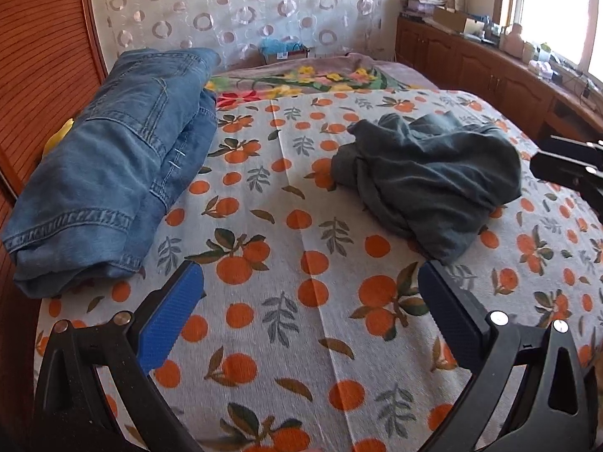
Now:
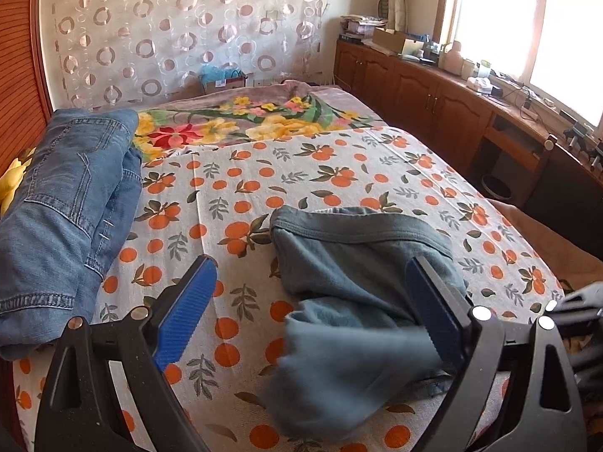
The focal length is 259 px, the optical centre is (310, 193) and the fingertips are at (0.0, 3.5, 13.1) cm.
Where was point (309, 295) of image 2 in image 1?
[407, 230]
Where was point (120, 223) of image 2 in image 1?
[193, 153]
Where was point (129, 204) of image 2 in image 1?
[204, 137]
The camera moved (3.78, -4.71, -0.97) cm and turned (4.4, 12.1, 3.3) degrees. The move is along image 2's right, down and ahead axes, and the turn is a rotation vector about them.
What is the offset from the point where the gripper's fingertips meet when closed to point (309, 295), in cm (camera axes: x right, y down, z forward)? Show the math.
Match in image 1: (407, 230)
Lens distortion: too large to triangulate
Estimated depth ≈ 21.1 cm
Right of the camera ≈ -0.1 cm
Down from the camera ≈ 8.9 cm
From the fingertips = (right, down, depth) - fingertips = (-0.1, 8.9, 21.1) - (0.0, 3.5, 13.1) = (-0.1, 5.4, 8.0) cm
Would closing now pinch that exact spot? no
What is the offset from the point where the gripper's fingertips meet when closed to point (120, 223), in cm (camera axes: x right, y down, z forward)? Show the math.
Match in image 1: (193, 153)
Lens distortion: too large to triangulate
Estimated depth ≈ 22.7 cm
Right of the camera ≈ -20.9 cm
Down from the camera ≈ 3.3 cm
From the fingertips = (right, down, depth) - fingertips = (-20.9, 3.3, 22.7) - (0.0, 3.5, 13.1) = (-20.9, -0.2, 9.6) cm
Would closing now pinch that exact spot? no
